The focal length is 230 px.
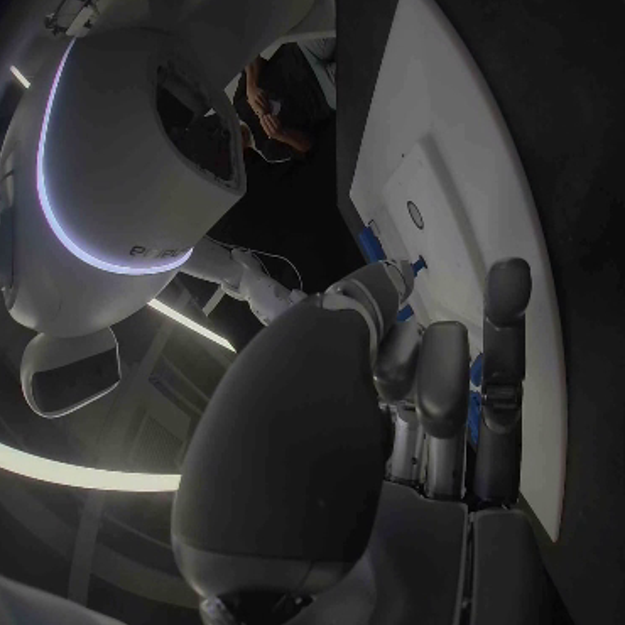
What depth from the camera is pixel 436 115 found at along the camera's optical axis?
0.291 ft

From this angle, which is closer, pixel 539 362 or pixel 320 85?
pixel 539 362

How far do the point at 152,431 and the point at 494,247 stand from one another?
110.26 inches

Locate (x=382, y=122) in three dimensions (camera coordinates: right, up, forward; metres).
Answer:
(0.047, 0.112, 0.144)

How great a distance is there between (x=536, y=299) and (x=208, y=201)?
0.932ft

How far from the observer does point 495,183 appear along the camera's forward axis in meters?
0.07

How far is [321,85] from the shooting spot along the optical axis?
0.84 m

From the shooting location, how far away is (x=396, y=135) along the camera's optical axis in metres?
0.14

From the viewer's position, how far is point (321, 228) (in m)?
0.98

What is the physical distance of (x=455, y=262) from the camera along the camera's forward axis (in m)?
0.13

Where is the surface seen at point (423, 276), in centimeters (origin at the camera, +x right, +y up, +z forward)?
(11.1, 3.1, 21.6)

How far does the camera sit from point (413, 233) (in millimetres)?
183

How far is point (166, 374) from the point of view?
2570mm

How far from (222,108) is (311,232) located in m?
0.75

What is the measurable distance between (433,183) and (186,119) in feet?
1.13

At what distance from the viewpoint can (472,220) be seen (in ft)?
0.34

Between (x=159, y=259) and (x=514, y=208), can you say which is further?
(x=159, y=259)

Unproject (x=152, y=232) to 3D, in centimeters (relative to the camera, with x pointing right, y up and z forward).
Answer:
(-16.0, 6.6, 20.0)

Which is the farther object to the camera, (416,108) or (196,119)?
(196,119)

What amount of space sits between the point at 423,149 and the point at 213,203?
220 millimetres

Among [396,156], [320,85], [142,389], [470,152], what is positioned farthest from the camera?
[142,389]

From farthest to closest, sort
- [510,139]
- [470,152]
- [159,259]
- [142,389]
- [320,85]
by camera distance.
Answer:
[142,389] → [320,85] → [159,259] → [470,152] → [510,139]
